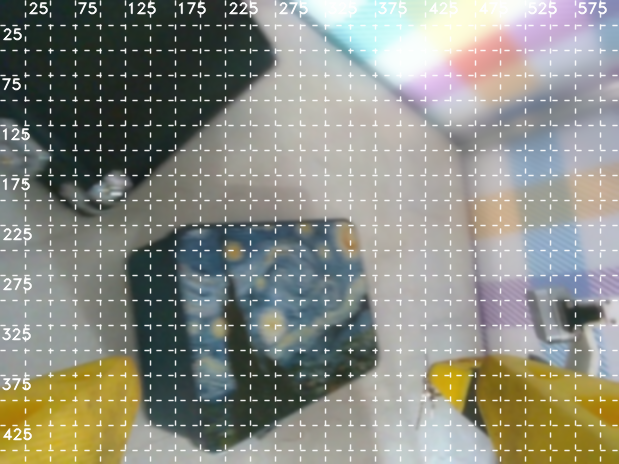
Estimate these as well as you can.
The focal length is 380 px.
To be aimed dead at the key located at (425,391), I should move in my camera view down.
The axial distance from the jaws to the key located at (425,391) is six inches.
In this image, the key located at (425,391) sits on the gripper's right.
